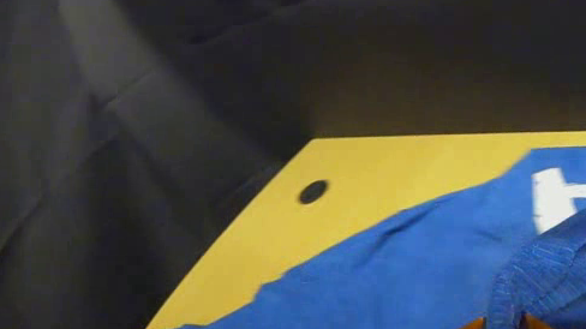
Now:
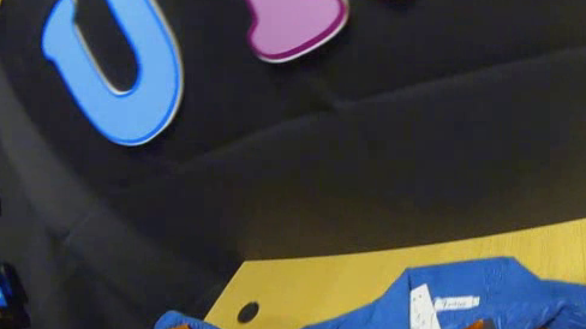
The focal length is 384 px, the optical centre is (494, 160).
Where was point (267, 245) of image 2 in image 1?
[347, 120]
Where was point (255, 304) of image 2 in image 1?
[323, 183]
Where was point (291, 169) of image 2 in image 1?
[434, 18]
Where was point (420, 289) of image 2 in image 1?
[549, 173]
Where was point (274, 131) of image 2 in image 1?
out of view
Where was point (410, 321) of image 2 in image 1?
[533, 206]
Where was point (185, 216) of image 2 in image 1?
[261, 79]
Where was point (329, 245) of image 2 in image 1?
[434, 124]
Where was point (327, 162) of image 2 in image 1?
[486, 12]
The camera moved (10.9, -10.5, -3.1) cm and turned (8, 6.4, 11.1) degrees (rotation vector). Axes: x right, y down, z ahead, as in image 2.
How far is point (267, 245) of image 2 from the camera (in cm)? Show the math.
Match in image 1: (347, 120)
Lens distortion: too large to triangulate
Estimated depth ≈ 53.6 cm
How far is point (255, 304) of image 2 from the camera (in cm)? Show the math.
Match in image 1: (323, 183)
Lens distortion: too large to triangulate
Estimated depth ≈ 49.8 cm
